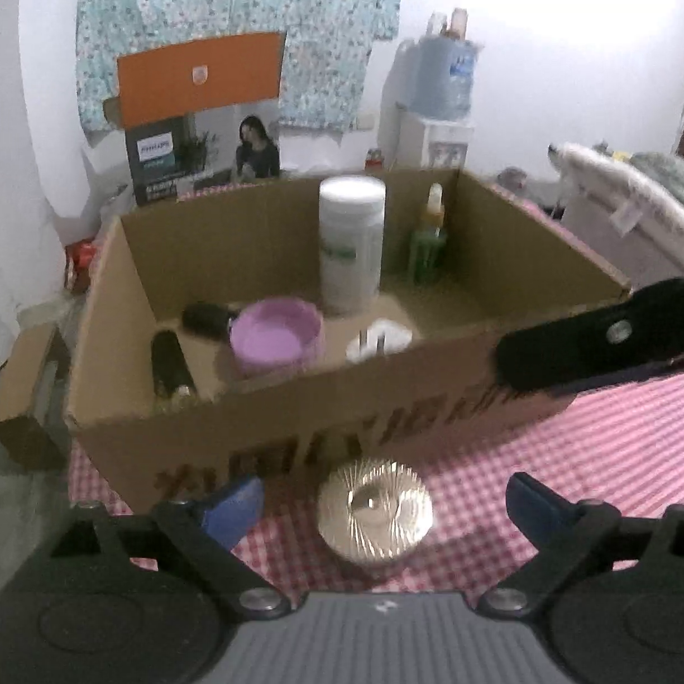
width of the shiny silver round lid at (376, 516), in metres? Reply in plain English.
For the shiny silver round lid at (376, 516), the width is 0.055 metres.
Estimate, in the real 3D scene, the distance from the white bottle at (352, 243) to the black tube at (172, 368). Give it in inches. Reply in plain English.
A string stretched from the white bottle at (352, 243) to the black tube at (172, 368) would measure 6.5 inches.
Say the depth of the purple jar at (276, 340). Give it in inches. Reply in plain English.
From the lens, the purple jar at (276, 340) is about 12.5 inches away.
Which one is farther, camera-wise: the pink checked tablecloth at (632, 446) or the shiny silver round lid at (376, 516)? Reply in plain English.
Of the pink checked tablecloth at (632, 446) and the shiny silver round lid at (376, 516), the one sitting further away is the pink checked tablecloth.
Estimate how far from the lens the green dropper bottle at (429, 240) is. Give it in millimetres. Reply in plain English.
From the lens, the green dropper bottle at (429, 240) is about 365 millimetres away.
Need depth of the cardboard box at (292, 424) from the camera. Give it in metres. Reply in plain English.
The distance between the lens and the cardboard box at (292, 424) is 0.176 metres.
